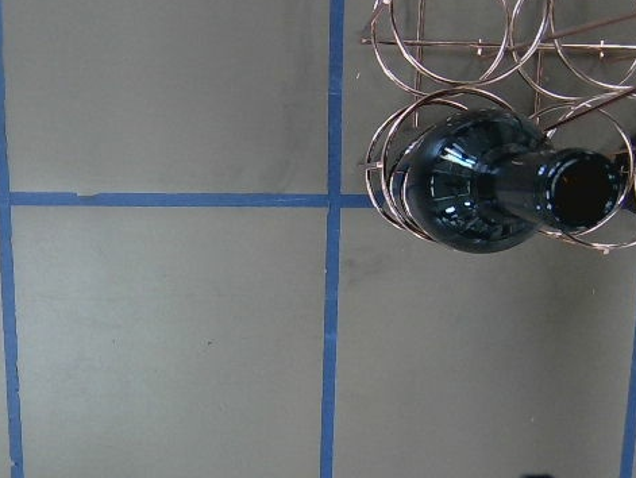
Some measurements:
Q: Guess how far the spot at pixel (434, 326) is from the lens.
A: 48.0 centimeters from the camera.
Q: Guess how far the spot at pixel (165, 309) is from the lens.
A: 46.6 centimeters from the camera.
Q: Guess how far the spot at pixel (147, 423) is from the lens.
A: 47.6 centimeters from the camera.
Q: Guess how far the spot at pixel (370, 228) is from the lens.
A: 46.8 centimeters from the camera.
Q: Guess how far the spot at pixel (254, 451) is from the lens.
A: 48.4 centimeters from the camera.
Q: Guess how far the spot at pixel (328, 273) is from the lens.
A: 47.0 centimeters from the camera.
